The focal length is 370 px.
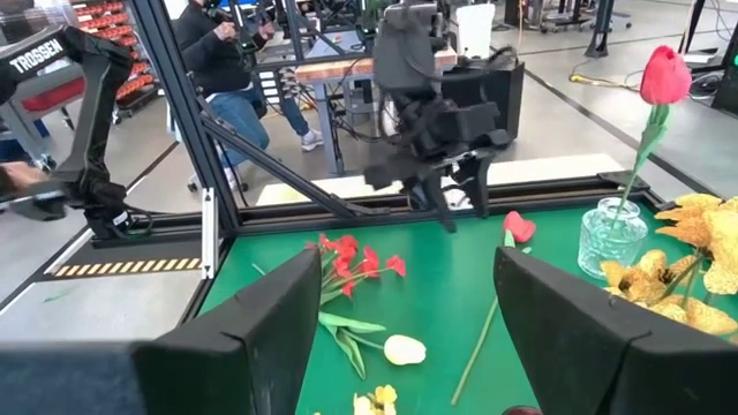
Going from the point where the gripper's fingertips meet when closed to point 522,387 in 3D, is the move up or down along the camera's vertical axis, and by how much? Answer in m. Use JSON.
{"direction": "down", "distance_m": 0.179}

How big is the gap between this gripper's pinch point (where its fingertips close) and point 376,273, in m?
0.462

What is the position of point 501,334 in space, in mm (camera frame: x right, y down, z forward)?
(166, 161, 455)

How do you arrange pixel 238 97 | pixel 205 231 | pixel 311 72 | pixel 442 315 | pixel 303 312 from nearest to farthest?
pixel 303 312, pixel 442 315, pixel 205 231, pixel 311 72, pixel 238 97

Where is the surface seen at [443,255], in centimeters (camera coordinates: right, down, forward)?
(12.2, 8.1, 59.1)

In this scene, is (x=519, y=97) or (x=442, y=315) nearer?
(x=442, y=315)

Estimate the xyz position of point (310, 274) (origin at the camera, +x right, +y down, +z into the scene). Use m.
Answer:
(-0.014, 0.018, 0.092)

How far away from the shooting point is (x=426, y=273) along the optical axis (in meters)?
0.561

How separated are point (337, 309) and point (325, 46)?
5.918 feet

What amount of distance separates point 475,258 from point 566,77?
402.5 cm

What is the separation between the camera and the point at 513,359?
0.427 metres

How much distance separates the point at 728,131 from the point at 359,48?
2591mm

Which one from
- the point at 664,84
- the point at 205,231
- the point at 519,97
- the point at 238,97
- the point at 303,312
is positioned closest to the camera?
the point at 303,312

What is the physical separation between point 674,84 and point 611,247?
256 mm

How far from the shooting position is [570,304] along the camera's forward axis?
2.80 inches

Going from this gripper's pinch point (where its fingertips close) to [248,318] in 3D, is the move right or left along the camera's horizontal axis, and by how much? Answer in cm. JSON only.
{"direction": "left", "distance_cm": 3.1}

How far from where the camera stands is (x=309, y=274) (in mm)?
91

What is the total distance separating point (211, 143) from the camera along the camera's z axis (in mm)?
606

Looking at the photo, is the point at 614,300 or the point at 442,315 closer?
the point at 614,300

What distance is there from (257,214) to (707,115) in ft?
11.484

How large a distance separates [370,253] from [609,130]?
9.468ft

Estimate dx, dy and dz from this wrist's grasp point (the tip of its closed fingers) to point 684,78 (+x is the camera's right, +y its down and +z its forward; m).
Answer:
(0.239, -0.116, 0.179)

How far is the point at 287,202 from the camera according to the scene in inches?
30.26

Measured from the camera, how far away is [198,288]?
0.589m

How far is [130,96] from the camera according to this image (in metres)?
4.369

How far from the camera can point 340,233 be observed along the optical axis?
0.670 metres

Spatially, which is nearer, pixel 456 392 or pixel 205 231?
pixel 456 392
